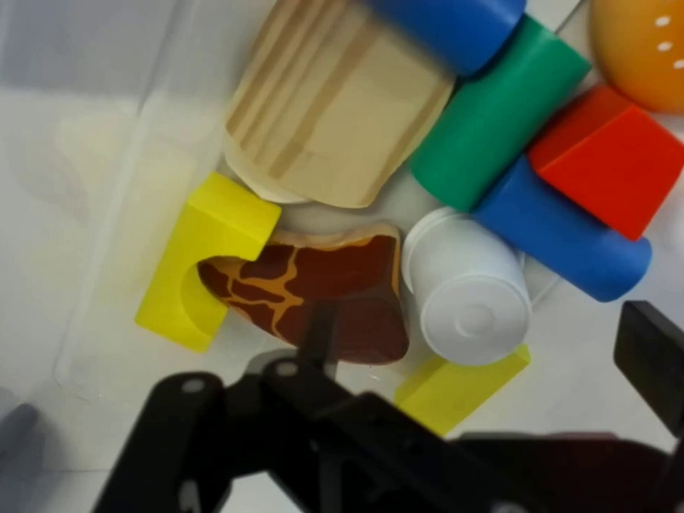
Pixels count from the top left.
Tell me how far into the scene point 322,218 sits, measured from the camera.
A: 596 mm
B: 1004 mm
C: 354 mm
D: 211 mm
D: 211 mm
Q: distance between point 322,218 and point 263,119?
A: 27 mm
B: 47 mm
B: 47 mm
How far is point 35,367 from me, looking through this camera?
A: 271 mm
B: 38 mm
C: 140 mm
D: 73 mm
A: 271 mm
